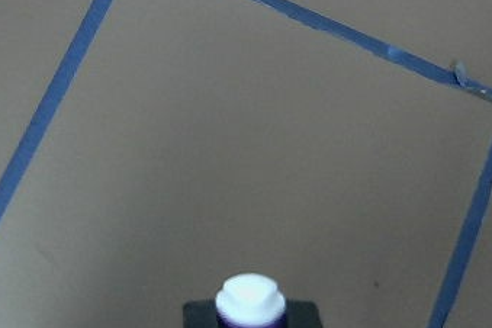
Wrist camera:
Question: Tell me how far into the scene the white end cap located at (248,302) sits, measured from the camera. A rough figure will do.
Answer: Roughly 14 centimetres

